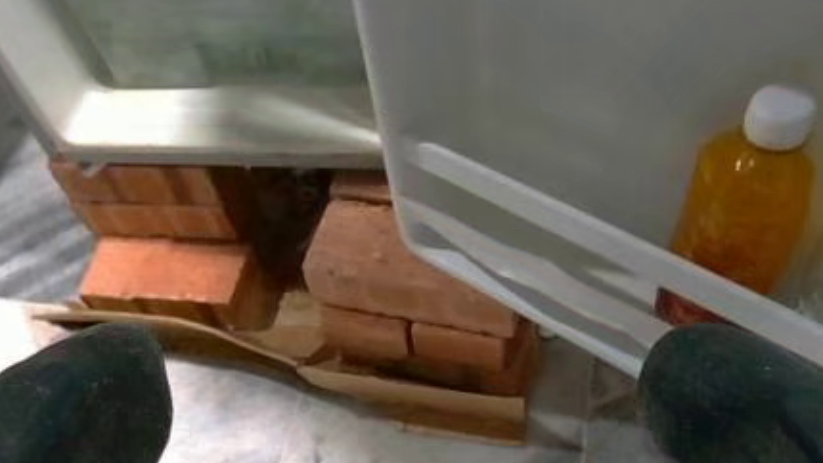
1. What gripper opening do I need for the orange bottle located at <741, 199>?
2.2 inches.
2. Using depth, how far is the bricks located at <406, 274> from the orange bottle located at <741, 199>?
14.3 inches.
